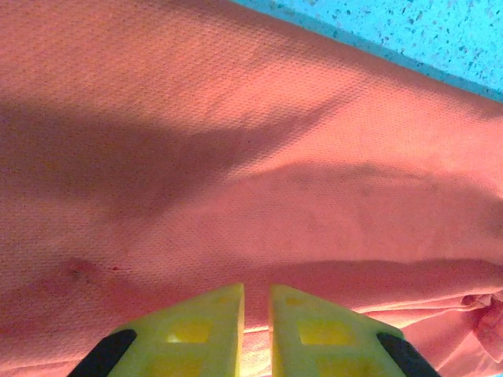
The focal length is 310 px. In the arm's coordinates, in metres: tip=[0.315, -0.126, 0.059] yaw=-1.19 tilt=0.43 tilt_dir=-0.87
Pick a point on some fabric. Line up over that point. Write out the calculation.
Fabric: at (196, 147)
Going straight down, the gripper lands at: (213, 233)
Error right in the picture: about -0.005 m
Error up in the picture: about 0.040 m
Picture right, in the arm's axes = (cos(yaw), sin(yaw)) = (cos(-1.19), sin(-1.19)) = (0.372, -0.928)
Picture up, in the arm's axes = (-sin(yaw), cos(yaw)) = (0.928, 0.372)
Move = error right * picture right + error up * picture up = -0.005 * (0.372, -0.928) + 0.040 * (0.928, 0.372) = (0.035, 0.020) m
New position = tip + move = (0.315, -0.126) + (0.035, 0.020) = (0.350, -0.106) m
Distance to move = sqrt(0.035^2 + 0.020^2) = 0.040 m
Lined up before the move (within 0.02 m)? 0.040 >= 0.02, so no
